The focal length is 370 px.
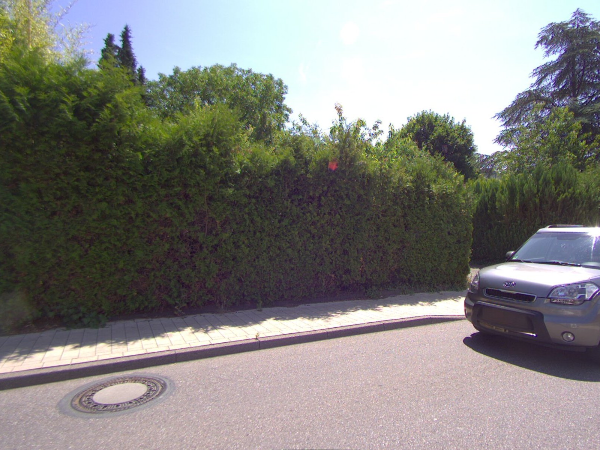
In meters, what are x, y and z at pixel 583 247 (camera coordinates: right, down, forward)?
(4.81, 0.36, 6.01)

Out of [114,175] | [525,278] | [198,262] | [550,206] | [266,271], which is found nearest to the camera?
[525,278]

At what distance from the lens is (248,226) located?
6.43 meters

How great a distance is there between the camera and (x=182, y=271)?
19.6 feet

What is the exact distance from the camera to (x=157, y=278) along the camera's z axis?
19.1ft

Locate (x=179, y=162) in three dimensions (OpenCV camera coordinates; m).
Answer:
(-1.90, -0.95, 5.98)

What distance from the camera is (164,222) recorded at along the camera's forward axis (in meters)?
6.02

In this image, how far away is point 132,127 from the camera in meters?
5.73

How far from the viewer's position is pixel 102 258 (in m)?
5.45

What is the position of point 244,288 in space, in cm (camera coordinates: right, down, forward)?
(-96, 105, 643)

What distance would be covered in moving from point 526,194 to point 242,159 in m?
11.2

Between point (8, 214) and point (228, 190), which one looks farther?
point (228, 190)

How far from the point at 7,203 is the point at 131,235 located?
1477 millimetres

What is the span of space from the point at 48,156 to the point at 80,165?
382mm

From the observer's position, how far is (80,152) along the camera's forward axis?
17.4ft

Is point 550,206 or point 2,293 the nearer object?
point 2,293

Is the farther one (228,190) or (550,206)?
(550,206)

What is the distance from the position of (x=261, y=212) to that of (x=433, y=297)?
13.1 feet

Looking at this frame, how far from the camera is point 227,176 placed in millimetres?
6505

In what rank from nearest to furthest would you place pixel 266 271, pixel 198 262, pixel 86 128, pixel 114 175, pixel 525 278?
1. pixel 525 278
2. pixel 86 128
3. pixel 114 175
4. pixel 198 262
5. pixel 266 271

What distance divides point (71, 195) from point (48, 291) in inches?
51.0

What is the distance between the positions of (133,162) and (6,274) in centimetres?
211

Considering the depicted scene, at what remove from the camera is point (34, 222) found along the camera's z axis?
501 centimetres
